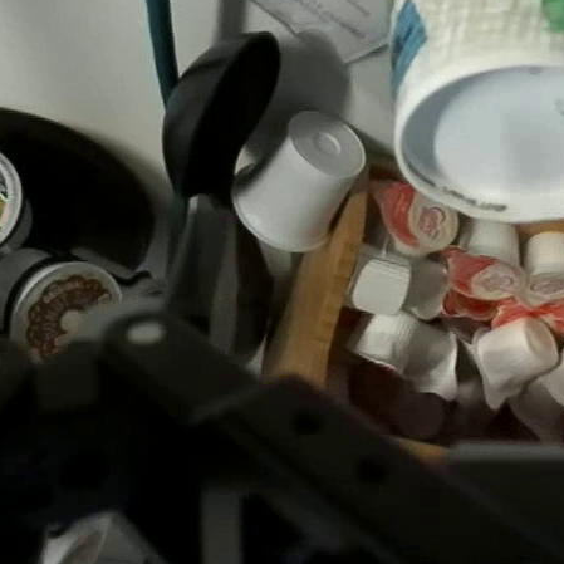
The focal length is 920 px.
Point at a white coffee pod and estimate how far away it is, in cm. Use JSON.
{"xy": [290, 189], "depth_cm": 38.3}
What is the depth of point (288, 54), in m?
0.374
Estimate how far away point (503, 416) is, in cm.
46.5
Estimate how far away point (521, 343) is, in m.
0.431
